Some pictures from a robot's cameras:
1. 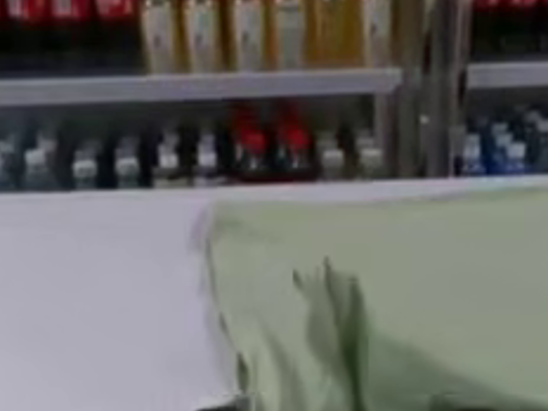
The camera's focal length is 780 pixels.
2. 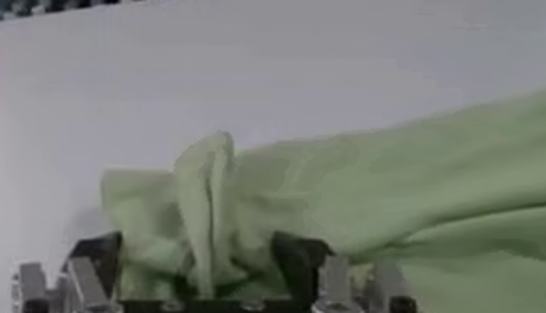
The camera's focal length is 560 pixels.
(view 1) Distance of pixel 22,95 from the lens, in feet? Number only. 4.0
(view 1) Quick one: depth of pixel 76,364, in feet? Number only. 1.1
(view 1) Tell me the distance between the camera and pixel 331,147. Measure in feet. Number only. 4.6
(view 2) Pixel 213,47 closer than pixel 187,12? yes
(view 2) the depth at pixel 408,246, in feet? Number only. 0.9
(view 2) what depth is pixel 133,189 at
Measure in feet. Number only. 0.9
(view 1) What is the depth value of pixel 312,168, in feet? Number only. 4.4
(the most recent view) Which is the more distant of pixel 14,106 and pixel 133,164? pixel 14,106
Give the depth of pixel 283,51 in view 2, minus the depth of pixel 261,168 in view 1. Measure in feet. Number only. -2.9
